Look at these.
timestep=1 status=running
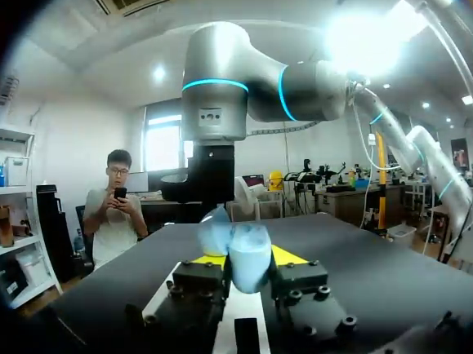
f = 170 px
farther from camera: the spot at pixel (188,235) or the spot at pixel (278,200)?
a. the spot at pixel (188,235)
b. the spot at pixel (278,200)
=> b.
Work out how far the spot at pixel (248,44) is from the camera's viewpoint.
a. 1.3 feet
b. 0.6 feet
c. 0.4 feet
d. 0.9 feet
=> b.
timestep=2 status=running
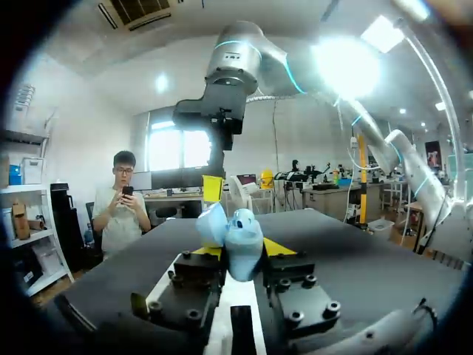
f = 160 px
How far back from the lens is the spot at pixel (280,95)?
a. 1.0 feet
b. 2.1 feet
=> a.
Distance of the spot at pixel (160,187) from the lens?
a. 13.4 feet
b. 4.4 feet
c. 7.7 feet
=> c.
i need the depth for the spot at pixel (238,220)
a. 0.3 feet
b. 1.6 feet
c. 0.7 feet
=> a.
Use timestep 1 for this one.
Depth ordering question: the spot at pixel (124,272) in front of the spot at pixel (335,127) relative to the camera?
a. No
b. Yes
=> b.
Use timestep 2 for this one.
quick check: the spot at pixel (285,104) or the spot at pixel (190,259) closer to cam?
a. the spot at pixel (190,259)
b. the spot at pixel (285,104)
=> a.
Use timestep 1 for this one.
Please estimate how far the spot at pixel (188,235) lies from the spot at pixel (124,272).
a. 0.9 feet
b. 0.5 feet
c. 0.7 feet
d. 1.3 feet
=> a.
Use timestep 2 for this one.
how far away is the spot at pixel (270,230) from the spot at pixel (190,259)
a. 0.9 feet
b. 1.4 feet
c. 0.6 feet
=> b.
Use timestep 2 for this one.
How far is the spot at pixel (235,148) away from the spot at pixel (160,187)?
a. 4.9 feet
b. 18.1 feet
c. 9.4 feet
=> a.
